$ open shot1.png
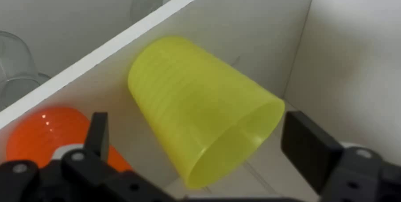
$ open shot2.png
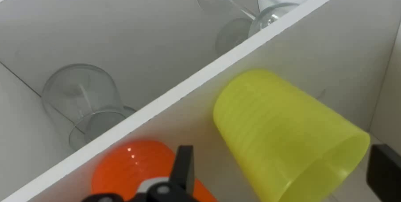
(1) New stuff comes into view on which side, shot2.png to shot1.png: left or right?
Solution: right
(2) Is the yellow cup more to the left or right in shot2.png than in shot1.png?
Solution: right
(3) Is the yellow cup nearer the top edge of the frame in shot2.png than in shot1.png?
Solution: no
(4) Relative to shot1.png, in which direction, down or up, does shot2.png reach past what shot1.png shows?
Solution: up
